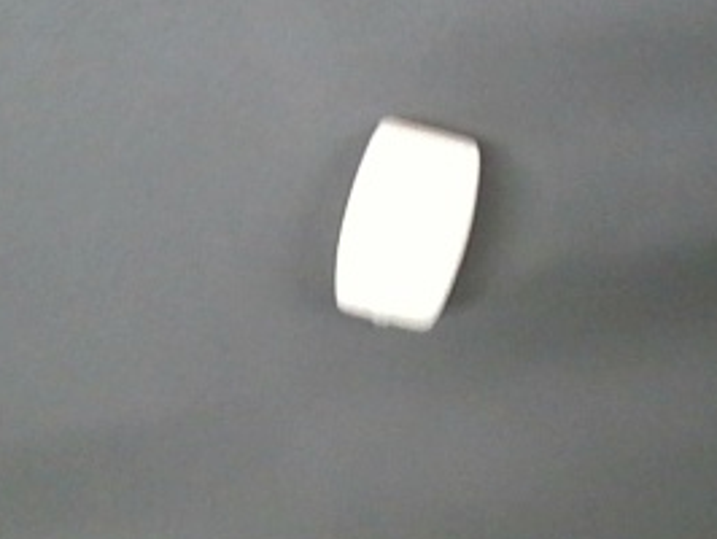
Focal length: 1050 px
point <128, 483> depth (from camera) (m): 0.394
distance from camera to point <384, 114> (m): 0.342
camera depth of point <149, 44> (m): 0.343
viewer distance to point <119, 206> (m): 0.361
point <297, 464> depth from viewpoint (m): 0.385
